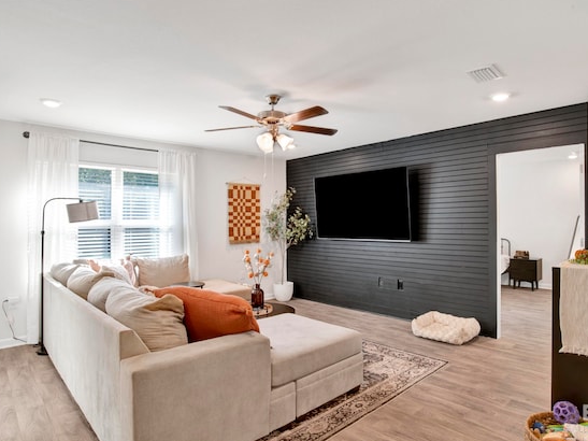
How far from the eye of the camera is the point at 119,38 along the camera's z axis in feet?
7.61

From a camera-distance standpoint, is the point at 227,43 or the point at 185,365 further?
the point at 227,43

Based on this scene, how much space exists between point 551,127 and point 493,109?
0.62 meters

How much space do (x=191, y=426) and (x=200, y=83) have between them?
2.46m

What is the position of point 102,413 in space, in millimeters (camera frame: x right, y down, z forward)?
(-1054, 1067, 2076)

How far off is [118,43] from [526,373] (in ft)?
13.5

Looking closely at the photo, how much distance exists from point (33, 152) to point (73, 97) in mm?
1307

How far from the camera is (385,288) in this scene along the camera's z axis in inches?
207

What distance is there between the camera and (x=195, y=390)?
6.29 ft

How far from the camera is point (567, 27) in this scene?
6.85 ft

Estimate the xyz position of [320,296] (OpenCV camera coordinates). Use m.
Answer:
(0.47, 1.30, 6.26)

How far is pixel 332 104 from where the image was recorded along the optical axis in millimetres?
3589

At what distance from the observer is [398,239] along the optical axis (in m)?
4.95

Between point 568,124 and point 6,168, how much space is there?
592cm

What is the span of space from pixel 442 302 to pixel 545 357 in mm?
1266

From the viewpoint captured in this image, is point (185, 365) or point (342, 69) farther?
point (342, 69)

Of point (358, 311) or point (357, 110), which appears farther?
point (358, 311)

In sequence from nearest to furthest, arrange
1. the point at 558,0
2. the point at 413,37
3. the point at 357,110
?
the point at 558,0 → the point at 413,37 → the point at 357,110

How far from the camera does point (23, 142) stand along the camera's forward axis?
169 inches

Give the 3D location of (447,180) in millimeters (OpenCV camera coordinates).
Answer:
(1946, -509, 4557)

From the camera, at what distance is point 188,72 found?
2.83m

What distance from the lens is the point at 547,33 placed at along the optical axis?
2161 millimetres

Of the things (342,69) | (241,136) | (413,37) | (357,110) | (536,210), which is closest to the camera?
(413,37)
